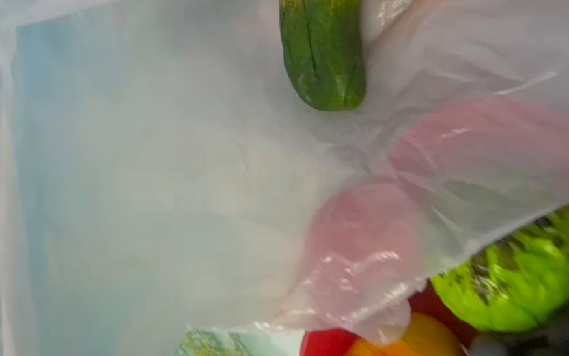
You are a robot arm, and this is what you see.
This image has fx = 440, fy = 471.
Operator: what depth is the spot at (390, 90) at
In centimeters, please.
Robot: ~27.5 centimetres
Operator: I need the actual distance from the spot at (567, 315) to the spot at (334, 105), not the on-screen one. In centimeters, please.
Robot: ~13.9 centimetres
Operator: nearer the camera? the spot at (334, 105) or the spot at (493, 325)
Robot: the spot at (493, 325)
Operator: Please tell me the depth of the spot at (321, 98) as seen from the camera. In centimeters, please.
Robot: ~27.2 centimetres
